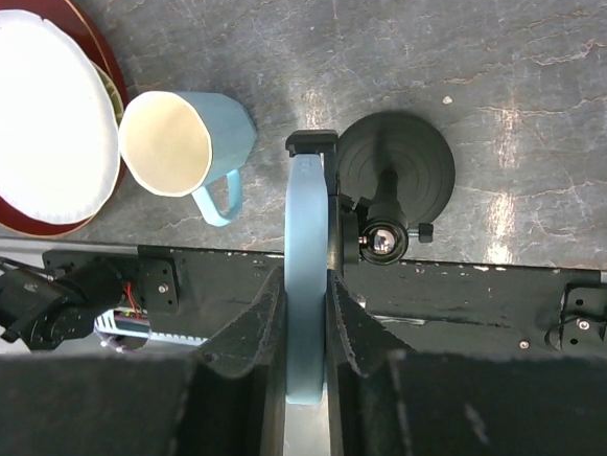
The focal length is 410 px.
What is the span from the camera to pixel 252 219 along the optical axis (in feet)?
1.447

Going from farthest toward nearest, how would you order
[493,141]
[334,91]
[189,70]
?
[189,70] → [334,91] → [493,141]

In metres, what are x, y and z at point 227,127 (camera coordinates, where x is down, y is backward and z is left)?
(-0.082, -0.333, 0.062)

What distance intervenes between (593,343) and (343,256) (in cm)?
30.1

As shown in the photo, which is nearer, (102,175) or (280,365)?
(280,365)

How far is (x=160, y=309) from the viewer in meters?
0.508

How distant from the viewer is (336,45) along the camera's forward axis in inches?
14.23

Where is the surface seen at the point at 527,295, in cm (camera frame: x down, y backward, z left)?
(6.3, -37.7, -20.9)

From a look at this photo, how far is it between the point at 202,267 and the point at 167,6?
0.903ft

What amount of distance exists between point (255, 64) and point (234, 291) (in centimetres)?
24.7

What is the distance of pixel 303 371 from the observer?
4.57 inches

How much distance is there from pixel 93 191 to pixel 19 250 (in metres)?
0.234

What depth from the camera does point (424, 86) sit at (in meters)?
0.350

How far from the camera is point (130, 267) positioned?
502 millimetres

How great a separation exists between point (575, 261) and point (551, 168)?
88mm

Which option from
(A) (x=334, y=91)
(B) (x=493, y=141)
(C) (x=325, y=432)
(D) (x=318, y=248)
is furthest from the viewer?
(C) (x=325, y=432)

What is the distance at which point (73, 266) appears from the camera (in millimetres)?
530

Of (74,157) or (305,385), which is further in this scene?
(74,157)

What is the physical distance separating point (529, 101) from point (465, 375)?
363 mm

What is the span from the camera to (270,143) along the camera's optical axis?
40.9 centimetres

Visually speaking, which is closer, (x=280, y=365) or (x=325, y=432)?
(x=280, y=365)

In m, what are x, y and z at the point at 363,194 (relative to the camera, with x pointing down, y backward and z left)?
(-0.031, -0.367, -0.054)

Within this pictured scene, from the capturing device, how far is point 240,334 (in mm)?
88
